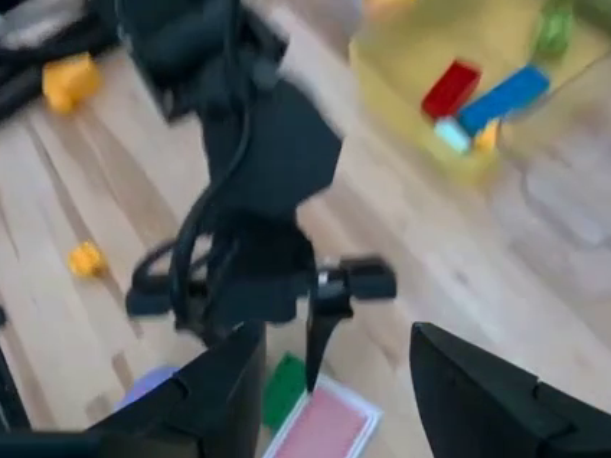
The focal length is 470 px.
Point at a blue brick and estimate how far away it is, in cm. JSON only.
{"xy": [512, 97], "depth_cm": 47.4}
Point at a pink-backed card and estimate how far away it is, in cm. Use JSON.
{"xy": [329, 425], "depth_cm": 39.2}
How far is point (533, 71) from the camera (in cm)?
48.2
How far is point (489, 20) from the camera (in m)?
0.53
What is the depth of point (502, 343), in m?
0.41
